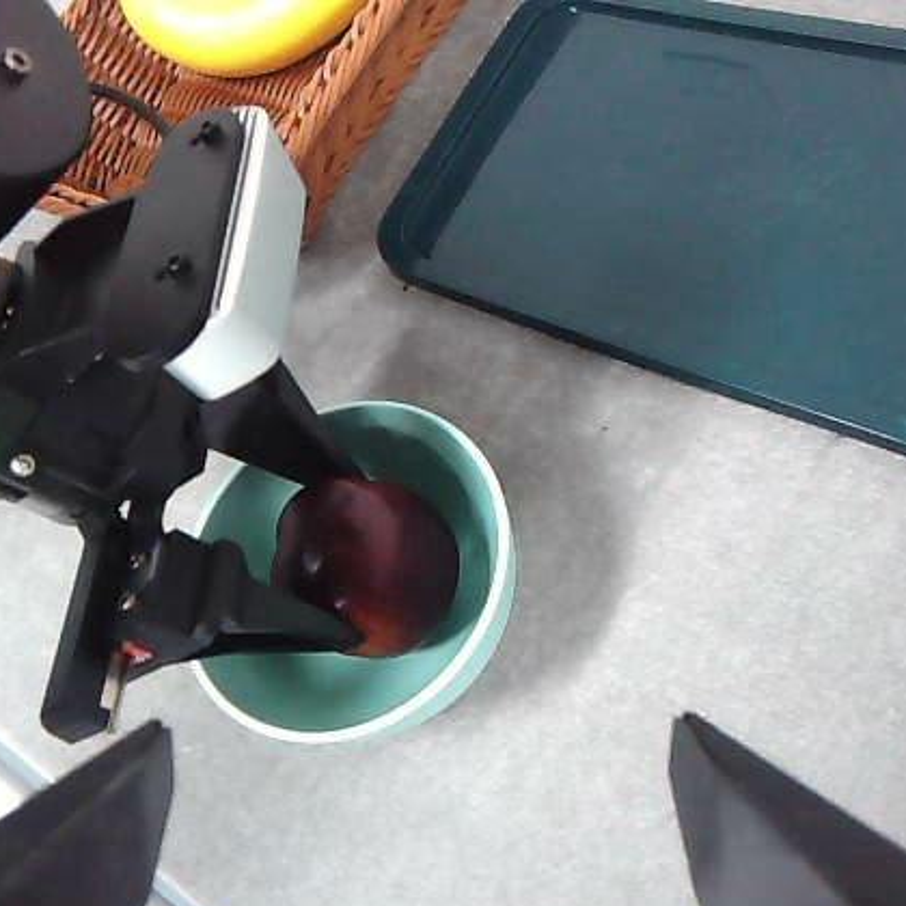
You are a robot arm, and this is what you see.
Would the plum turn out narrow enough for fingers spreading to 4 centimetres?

No

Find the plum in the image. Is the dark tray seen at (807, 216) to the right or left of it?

Right

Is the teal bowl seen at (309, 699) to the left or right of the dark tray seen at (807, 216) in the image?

Left

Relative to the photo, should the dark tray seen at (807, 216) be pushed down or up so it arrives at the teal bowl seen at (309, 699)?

Down

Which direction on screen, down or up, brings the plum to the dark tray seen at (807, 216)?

Up

